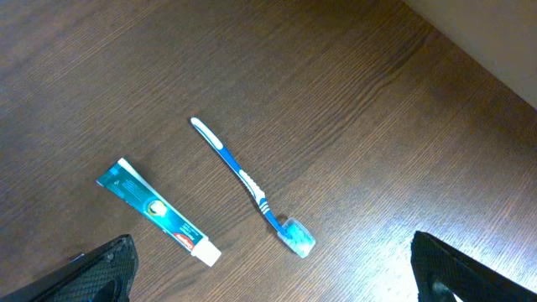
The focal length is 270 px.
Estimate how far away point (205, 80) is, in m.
0.324
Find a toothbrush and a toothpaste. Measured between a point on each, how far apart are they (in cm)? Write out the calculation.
Toothbrush: at (294, 234), depth ≈ 27.1 cm
Toothpaste: at (122, 179), depth ≈ 27.6 cm
Difference across the image ≈ 18.3 cm
Depth difference = 27.6 − 27.1 = 0.5 cm
Distance = √(difference across the image² + depth difference²) = √(18.3² + 0.5²) = 18.3 cm
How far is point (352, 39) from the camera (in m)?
0.351
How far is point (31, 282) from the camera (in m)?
0.258
